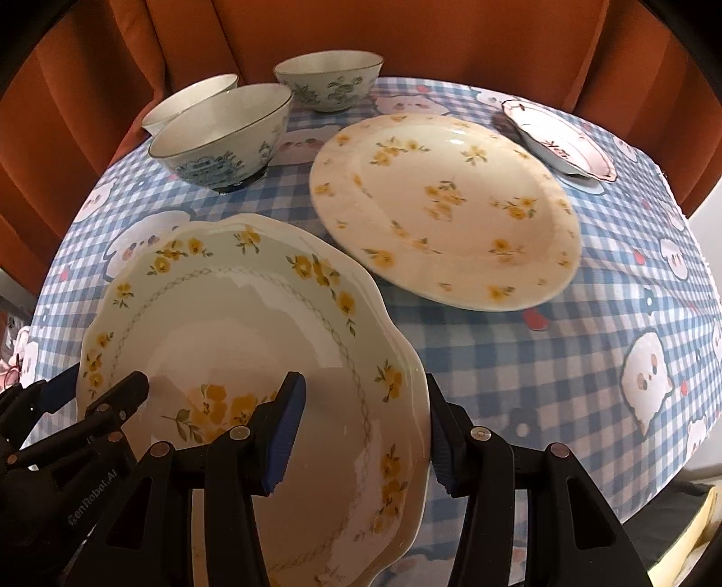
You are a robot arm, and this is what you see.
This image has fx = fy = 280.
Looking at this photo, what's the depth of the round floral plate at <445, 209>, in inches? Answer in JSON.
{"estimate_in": 7.5}
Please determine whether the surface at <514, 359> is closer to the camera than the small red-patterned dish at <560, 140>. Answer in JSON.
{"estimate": true}
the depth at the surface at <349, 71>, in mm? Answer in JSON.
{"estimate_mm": 194}
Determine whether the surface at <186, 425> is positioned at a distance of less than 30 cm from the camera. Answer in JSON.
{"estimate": true}
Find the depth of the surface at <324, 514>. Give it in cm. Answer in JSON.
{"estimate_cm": 10.0}
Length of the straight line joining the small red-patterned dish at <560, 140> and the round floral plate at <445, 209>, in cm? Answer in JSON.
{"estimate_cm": 28.8}
